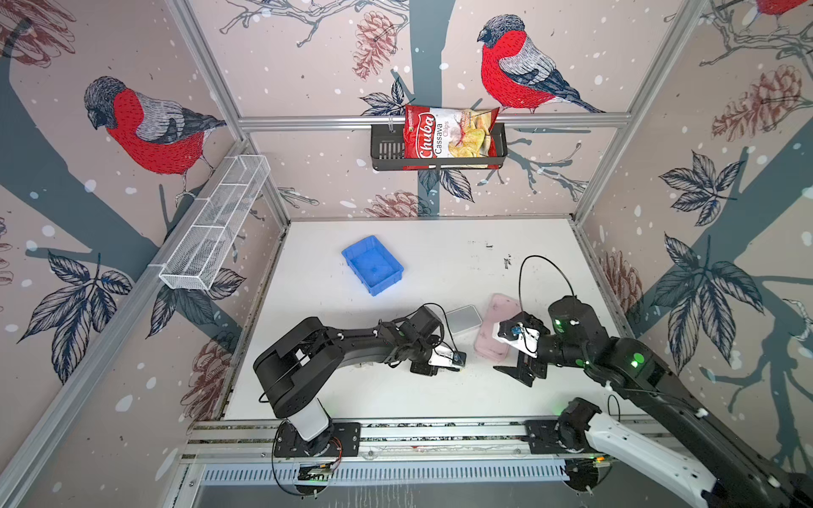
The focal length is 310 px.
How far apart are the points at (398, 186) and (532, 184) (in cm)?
50.9
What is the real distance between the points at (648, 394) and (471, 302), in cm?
56.0
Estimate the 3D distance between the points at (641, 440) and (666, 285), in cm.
45.1
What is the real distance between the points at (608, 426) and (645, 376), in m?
0.228
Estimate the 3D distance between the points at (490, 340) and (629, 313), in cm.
48.6
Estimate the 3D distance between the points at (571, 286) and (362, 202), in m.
0.892
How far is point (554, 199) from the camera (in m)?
1.224
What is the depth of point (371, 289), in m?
0.995
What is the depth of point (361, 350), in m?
0.536
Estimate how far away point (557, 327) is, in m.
0.539
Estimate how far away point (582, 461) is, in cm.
71.7
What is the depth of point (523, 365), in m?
0.592
